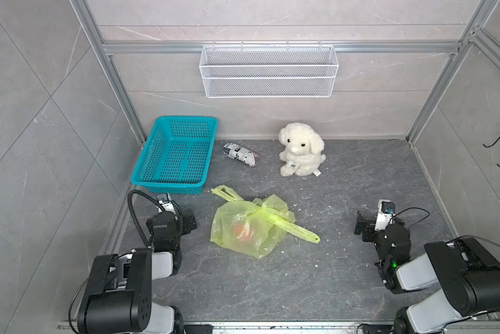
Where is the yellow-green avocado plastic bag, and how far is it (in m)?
(249, 228), 0.794 m
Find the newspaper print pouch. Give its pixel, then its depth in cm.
(243, 155), 112.4 cm
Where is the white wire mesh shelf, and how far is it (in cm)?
(224, 75), 90.1 cm
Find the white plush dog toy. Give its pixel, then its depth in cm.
(303, 148), 96.9 cm
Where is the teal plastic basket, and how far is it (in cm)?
(178, 154), 117.1 cm
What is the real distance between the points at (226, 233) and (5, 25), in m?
0.71
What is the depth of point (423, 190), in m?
1.07
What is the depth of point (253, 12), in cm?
85.8
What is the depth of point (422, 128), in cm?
119.5
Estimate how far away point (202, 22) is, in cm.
88.6
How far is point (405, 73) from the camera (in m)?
1.03
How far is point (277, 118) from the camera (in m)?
1.19
